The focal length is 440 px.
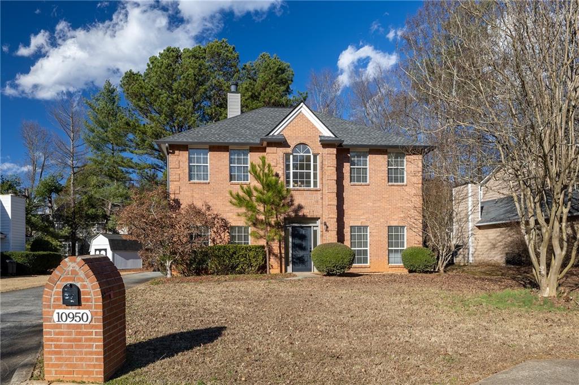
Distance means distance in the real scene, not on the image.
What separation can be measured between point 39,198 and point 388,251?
2665 centimetres

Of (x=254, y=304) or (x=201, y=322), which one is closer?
(x=201, y=322)

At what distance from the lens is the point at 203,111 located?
32125 mm

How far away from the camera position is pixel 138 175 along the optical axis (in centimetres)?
3316

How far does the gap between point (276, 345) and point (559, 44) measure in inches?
358

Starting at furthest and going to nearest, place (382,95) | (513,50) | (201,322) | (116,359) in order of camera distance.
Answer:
(382,95) > (513,50) > (201,322) > (116,359)

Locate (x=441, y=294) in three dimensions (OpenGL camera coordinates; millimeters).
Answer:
(4257, -2859, -12234)

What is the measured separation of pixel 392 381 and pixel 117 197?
3053cm

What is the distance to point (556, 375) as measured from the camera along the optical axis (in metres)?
5.68

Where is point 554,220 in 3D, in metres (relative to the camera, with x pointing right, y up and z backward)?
(6.33, -0.66, -10.47)

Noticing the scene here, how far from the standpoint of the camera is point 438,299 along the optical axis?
1151 centimetres

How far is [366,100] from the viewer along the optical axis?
116 feet

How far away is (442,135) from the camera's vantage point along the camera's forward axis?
66.8 feet

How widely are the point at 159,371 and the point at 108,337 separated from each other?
816mm

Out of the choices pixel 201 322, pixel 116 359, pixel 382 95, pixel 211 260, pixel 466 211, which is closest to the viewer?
pixel 116 359

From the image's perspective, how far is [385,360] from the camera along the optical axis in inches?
247

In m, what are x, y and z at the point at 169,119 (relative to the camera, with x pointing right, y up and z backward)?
(-8.41, 5.17, -30.81)

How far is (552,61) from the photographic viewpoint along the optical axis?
388 inches

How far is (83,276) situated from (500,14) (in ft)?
35.4

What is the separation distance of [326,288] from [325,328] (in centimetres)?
564

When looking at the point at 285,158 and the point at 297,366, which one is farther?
the point at 285,158

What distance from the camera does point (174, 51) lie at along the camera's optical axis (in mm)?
31812

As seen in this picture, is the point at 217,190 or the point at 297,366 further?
the point at 217,190
